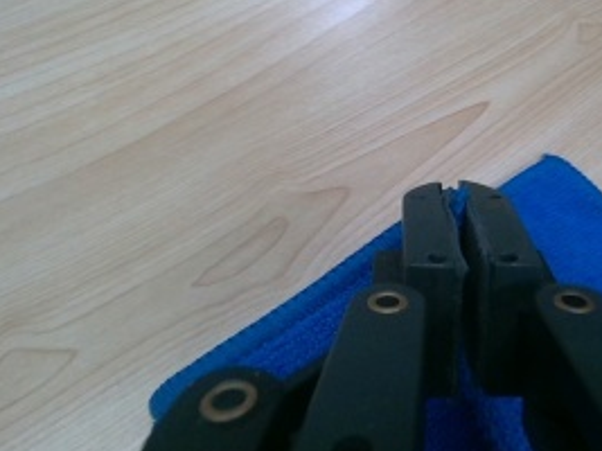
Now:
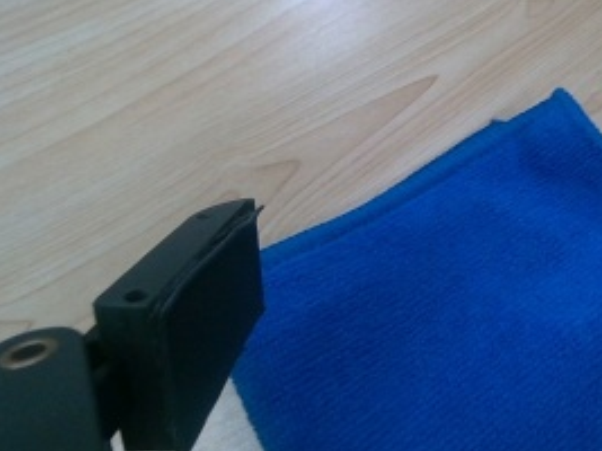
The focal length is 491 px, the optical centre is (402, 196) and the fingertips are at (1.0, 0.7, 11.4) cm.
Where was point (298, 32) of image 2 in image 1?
[346, 50]
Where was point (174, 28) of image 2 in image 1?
[219, 40]
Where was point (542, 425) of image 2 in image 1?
out of view
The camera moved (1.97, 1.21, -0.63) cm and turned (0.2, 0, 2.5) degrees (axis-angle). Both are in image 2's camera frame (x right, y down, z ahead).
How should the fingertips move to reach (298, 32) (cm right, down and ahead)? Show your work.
Same point in image 1: (346, 50)
Lens distortion: small
Corrected for the turn = (346, 50) rotated by (-0.2, 0, -2.5) degrees = (340, 54)
Shift in x = 340 - 298 = 42 px
Pixels from centre = 340 - 402 = -62 px
Depth = (focal length × move right - pixels from centre × move ahead) / shift = (491 × 1.97 - (-62) × (-0.63)) / 42 = (967.27 - 39.06) / 42 = 928.21 / 42 = 22.1 cm
Right of the camera = (x - centre x) × depth / focal length = (298 - 402) × 22.1 / 491 = -4.7 cm
Down from the camera = (y - centre y) × depth / focal length = (32 - 196) × 22.1 / 491 = -7.4 cm
From the fingertips = (right, down, depth) - fingertips = (-4.7, -7.4, 22.1) - (1.0, 0.7, 11.4) = (-5.7, -8.1, 10.7) cm
Between the fingers? no
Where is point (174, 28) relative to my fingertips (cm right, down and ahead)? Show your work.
Same point in image 1: (219, 40)
Lens distortion: small
Corrected for the turn = (219, 40) rotated by (-0.2, 0, -2.5) degrees = (213, 50)
Shift in x = 213 - 174 = 39 px
Pixels from centre = 213 - 402 = -189 px
Depth = (focal length × move right - pixels from centre × move ahead) / shift = (491 × 1.97 - (-189) × (-0.63)) / 39 = (967.27 - 119.07) / 39 = 848.2 / 39 = 21.7 cm
Right of the camera = (x - centre x) × depth / focal length = (174 - 402) × 21.7 / 491 = -10.1 cm
Down from the camera = (y - centre y) × depth / focal length = (28 - 196) × 21.7 / 491 = -7.4 cm
From the fingertips = (right, down, depth) - fingertips = (-10.1, -7.4, 21.7) - (1.0, 0.7, 11.4) = (-11.1, -8.1, 10.3) cm
Between the fingers? no
